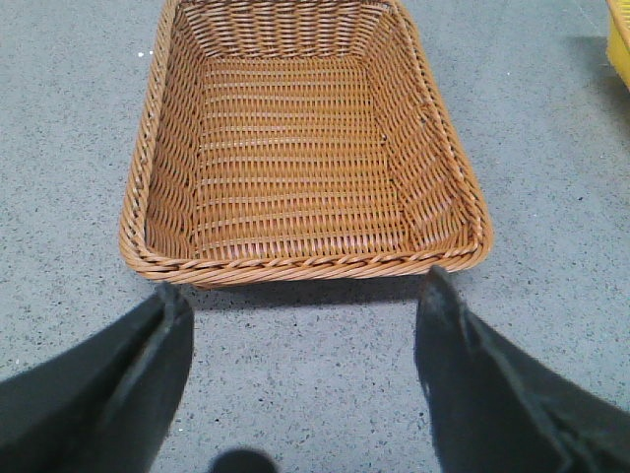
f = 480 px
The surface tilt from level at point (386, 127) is 60°.
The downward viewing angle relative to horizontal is 53°.
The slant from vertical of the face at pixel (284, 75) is 89°.
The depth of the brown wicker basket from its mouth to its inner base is 2.2 in.
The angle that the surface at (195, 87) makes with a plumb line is 28°.
